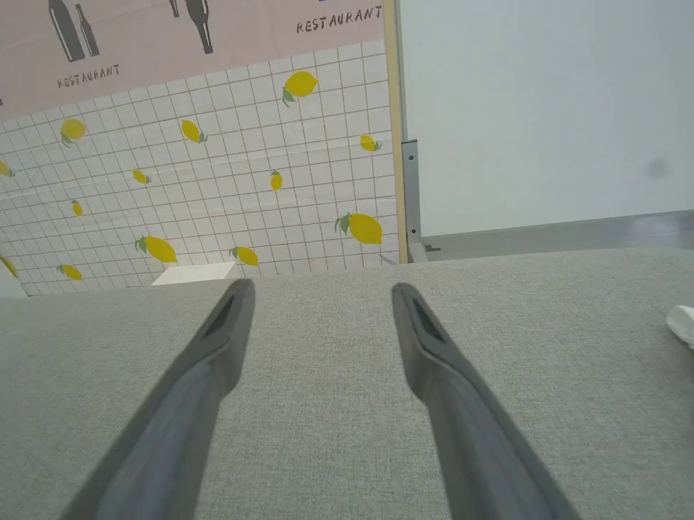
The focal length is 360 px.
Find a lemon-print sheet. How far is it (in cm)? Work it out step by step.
Location: (183, 172)
Edges: (159, 84), (185, 264)
Span in pixels = √((185 − 159)² + (264 − 84)²) = 182 px
True span ≈ 47.9 cm
Distance = focal length × true span / span in pixels = 360 × 47.9 / 182 = 94.7 cm
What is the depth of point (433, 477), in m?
0.191
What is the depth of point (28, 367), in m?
0.348
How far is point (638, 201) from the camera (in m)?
0.958
